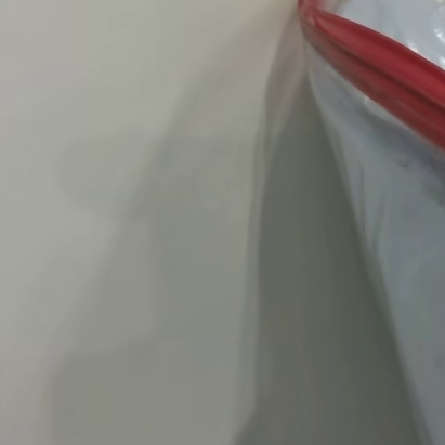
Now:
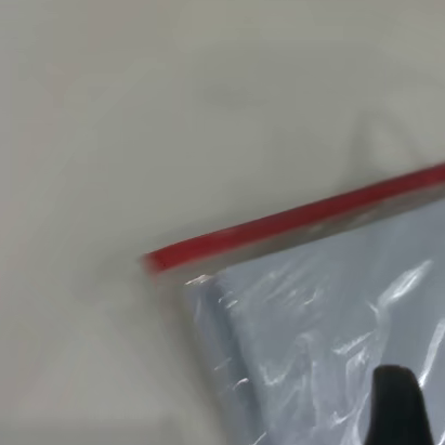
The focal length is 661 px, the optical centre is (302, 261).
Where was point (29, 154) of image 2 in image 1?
out of view
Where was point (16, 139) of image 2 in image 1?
out of view
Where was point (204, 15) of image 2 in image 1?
out of view
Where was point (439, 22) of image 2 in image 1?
out of view
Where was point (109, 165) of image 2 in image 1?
out of view
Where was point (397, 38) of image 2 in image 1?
out of view
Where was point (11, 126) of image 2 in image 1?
out of view
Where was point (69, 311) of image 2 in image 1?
out of view
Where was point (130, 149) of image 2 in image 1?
out of view
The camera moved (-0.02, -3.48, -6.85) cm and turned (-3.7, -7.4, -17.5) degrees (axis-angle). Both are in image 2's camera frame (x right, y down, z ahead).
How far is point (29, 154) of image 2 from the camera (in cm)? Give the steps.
Match in image 1: out of view, so can't triangulate
Depth ≈ 24.1 cm
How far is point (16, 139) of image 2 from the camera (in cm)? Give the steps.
Match in image 1: out of view, so can't triangulate
Depth ≈ 24.0 cm
